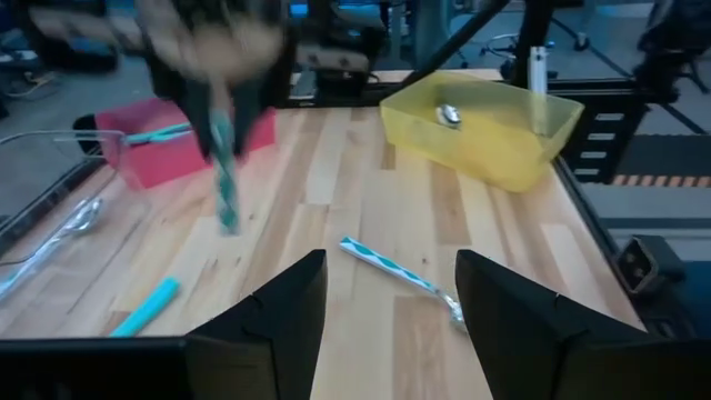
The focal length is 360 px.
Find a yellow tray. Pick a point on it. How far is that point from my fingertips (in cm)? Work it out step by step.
Where the fingertips would meet: pixel (392, 266), depth: about 11.0 cm
Yellow tray: pixel (529, 135), depth: about 59.3 cm
Forward = object depth - fingertip depth = 59.3 - 11.0 = 48.3 cm
Right of the fingertips: about 27.2 cm
Down from the fingertips: about -13.3 cm
Straight-line distance = sqrt(forward^2 + right^2 + down^2) = sqrt(48.3^2 + 27.2^2 + (-13.3)^2) = 57.0 cm
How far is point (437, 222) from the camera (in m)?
0.450
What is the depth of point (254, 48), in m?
0.179
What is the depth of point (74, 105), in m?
2.792
